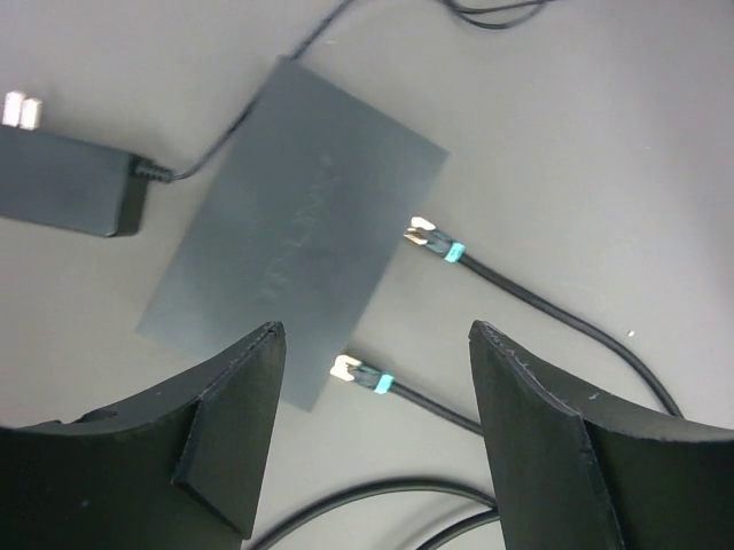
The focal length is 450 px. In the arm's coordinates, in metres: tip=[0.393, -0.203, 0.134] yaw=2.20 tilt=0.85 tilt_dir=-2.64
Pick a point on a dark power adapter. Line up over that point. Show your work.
Dark power adapter: pixel (62, 182)
Going straight down, the gripper lands at: (355, 307)
Error right in the picture ≈ -0.138 m
Error up in the picture ≈ 0.062 m
Picture right, in the arm's axes = (cos(yaw), sin(yaw)) = (cos(2.20), sin(2.20)) = (-0.589, 0.808)
Picture up, in the arm's axes = (-sin(yaw), cos(yaw)) = (-0.808, -0.589)
Move = error right × picture right + error up × picture up = -0.138 × (-0.589, 0.808) + 0.062 × (-0.808, -0.589) = (0.031, -0.148) m
New position = tip + move = (0.393, -0.203) + (0.031, -0.148) = (0.424, -0.351) m
Distance to move = √(0.031² + (-0.148)²) = 0.151 m
Lined up already (within 0.02 m)? 0.151 ≥ 0.02, so no
